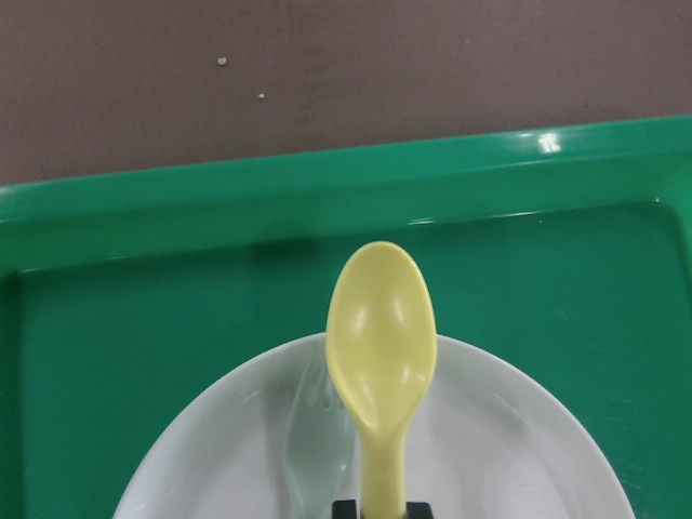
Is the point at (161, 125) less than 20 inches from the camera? yep
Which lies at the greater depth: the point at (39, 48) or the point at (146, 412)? the point at (39, 48)
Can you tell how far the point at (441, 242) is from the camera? 8.2 inches
